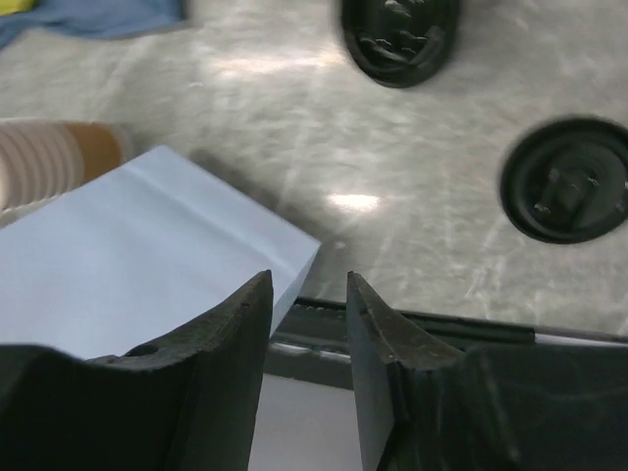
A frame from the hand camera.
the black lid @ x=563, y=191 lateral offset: 0.165 meters right
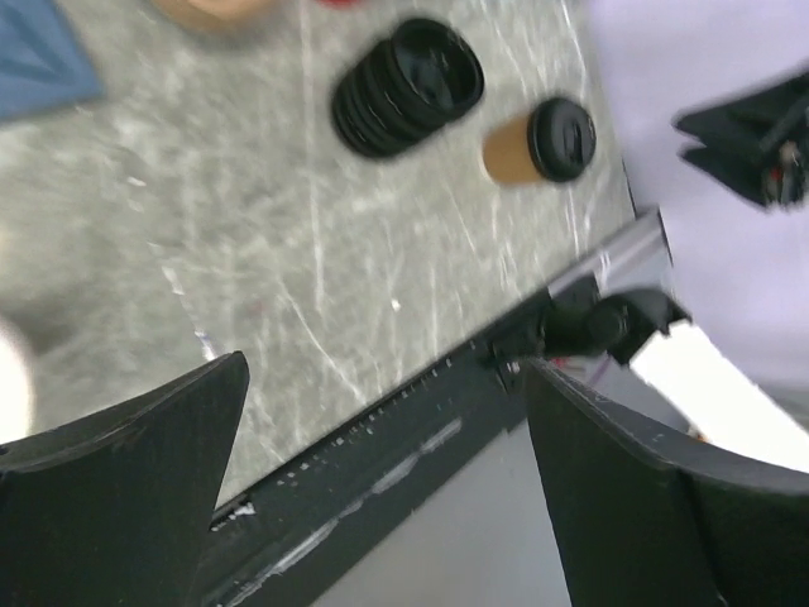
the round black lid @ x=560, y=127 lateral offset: 0.149 meters right
